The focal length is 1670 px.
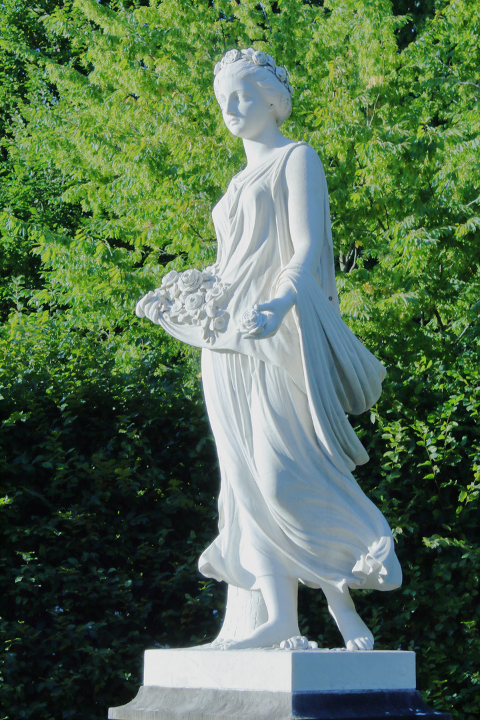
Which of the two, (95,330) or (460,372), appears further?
(95,330)

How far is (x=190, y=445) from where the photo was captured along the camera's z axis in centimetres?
1270

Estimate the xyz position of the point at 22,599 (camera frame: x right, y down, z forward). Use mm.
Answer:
(-1394, 1535, 10672)

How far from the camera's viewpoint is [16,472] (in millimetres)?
11430

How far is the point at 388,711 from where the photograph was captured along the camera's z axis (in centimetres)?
603

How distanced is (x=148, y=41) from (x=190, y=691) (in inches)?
504

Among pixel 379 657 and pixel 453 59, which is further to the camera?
pixel 453 59

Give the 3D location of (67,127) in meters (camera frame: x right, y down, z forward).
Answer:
(-1.99, -2.69, 19.27)

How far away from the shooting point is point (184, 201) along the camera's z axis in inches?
633

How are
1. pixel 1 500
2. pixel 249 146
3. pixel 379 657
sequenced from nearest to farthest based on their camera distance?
pixel 379 657 → pixel 249 146 → pixel 1 500

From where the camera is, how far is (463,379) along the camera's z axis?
39.9ft

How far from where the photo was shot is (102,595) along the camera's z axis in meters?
11.3

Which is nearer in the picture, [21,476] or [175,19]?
[21,476]

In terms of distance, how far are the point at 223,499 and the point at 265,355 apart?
892 millimetres

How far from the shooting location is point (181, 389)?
13164 mm

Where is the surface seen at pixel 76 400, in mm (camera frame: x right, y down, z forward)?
(-1183, 292, 12047)

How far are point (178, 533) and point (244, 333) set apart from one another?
636 cm

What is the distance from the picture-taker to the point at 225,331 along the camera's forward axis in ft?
22.6

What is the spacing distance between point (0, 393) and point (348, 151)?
6066 millimetres

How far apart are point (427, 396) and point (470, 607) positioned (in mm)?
1797

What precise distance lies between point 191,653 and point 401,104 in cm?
1354

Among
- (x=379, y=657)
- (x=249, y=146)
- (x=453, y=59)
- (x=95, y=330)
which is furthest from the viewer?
(x=453, y=59)

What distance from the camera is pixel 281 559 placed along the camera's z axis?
22.0ft
